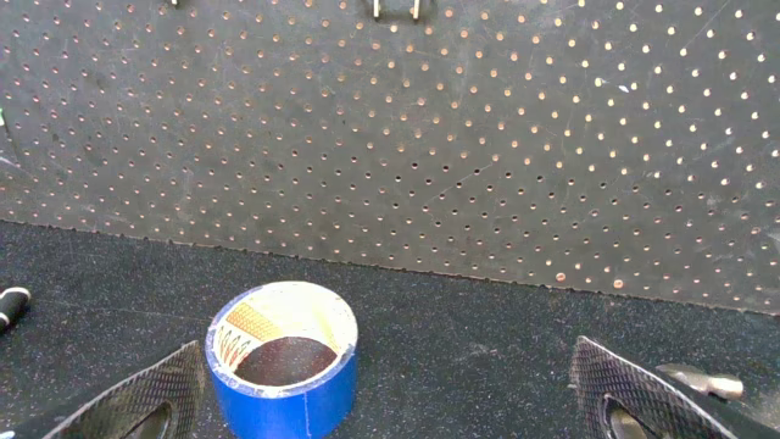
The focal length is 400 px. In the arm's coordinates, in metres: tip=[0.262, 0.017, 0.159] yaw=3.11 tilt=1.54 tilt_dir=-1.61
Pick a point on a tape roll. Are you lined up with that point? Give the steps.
Tape roll: at (285, 310)
Where the gripper would land if lowered vertically: below the image
Gap right in the image: about -0.067 m
Gap up in the image: about 0.143 m
Image right, in the arm's axes = (cos(yaw), sin(yaw)) = (cos(3.11), sin(3.11)) = (-1.000, 0.032)
Image up, in the arm's axes = (-sin(yaw), cos(yaw)) = (-0.032, -1.000)
Move = gap right * image right + gap up * image up = -0.067 * (-1.000, 0.032) + 0.143 * (-0.032, -1.000) = (0.062, -0.145) m
Goal = tip + move = (0.262, 0.017) + (0.062, -0.145) = (0.324, -0.128) m
Distance to move = sqrt(0.062^2 + (-0.145)^2) = 0.158 m
Lined up (within 0.02 m)? 0.158 >= 0.02, so no
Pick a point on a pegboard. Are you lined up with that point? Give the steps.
Pegboard: at (527, 142)
Where the gripper would land if lowered vertically: below the image
Gap right in the image: about 0.108 m
Gap up in the image: about 0.237 m
Image right, in the arm's axes = (cos(yaw), sin(yaw)) = (cos(3.11), sin(3.11)) = (-1.000, 0.032)
Image up, in the arm's axes = (-sin(yaw), cos(yaw)) = (-0.032, -1.000)
Move = gap right * image right + gap up * image up = 0.108 * (-1.000, 0.032) + 0.237 * (-0.032, -1.000) = (-0.116, -0.234) m
Goal = tip + move = (0.262, 0.017) + (-0.116, -0.234) = (0.146, -0.217) m
Distance to move = sqrt((-0.116)^2 + (-0.234)^2) = 0.261 m
Lined up (within 0.02 m)? 0.261 >= 0.02, so no
